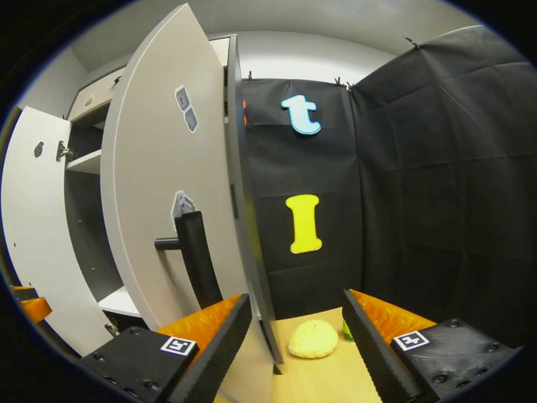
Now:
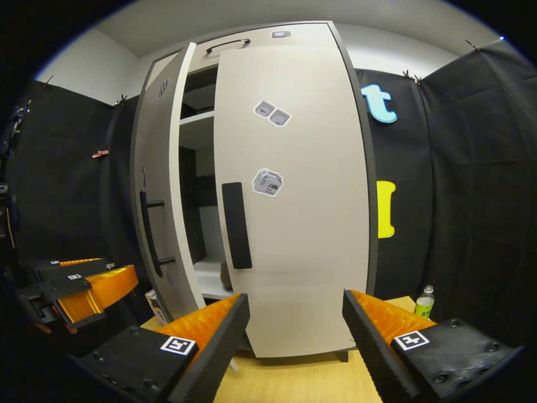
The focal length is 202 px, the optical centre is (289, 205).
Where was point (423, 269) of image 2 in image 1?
[360, 280]
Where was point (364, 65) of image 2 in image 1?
[293, 75]
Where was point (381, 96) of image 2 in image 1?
[305, 107]
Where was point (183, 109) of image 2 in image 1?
[103, 136]
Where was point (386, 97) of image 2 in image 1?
[311, 108]
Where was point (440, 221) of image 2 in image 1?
[372, 230]
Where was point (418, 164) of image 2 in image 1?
[343, 174]
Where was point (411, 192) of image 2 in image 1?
[337, 203]
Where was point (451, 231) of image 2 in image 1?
[384, 239]
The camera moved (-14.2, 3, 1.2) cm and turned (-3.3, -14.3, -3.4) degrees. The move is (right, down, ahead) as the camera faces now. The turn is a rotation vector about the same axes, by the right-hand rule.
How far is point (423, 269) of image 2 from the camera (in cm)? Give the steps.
Match in image 1: (360, 280)
Lens distortion: too large to triangulate
Depth by eye ≈ 92.5 cm
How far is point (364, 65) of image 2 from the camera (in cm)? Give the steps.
Match in image 1: (293, 75)
Lens distortion: too large to triangulate
Depth by eye ≈ 86.6 cm
